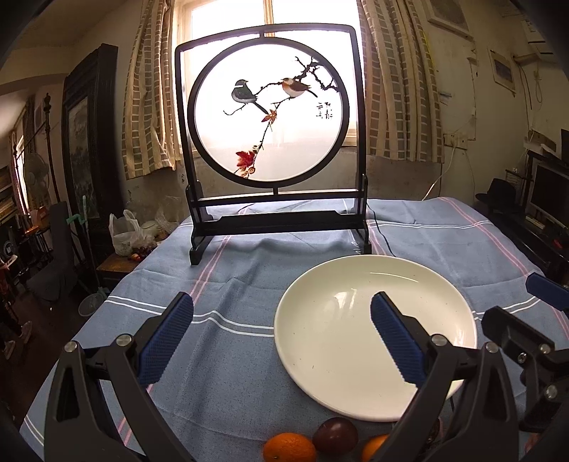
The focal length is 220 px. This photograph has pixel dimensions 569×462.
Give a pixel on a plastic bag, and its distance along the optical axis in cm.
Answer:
(126, 234), 94.8 cm

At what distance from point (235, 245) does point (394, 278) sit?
31.7 cm

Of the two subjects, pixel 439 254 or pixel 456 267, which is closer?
pixel 456 267

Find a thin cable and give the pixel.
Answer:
[387, 243]

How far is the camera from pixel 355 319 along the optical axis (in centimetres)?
25.7

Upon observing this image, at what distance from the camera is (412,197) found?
3.443 feet

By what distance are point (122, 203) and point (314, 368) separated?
1566mm

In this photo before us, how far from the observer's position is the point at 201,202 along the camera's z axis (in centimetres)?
43.2

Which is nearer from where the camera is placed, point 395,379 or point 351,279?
point 395,379

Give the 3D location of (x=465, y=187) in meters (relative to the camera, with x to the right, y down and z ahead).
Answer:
(1.093, -0.277, 0.932)

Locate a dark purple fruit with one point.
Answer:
(336, 434)

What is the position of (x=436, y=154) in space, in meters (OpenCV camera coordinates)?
(0.721, -0.370, 0.776)

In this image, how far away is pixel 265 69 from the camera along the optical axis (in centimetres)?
31.4

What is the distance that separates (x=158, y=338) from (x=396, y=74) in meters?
1.089

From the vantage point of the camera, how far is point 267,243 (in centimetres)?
45.0

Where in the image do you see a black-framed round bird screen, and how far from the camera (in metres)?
(270, 142), 0.379 metres

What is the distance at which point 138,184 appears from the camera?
1224 mm

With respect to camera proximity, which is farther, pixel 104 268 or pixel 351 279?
pixel 104 268

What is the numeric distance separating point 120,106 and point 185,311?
5.269ft

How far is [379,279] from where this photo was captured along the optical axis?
311 mm

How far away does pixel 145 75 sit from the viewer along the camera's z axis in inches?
30.09

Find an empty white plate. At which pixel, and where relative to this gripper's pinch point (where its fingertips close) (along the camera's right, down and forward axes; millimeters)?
(362, 355), offset (91, 103, 76)
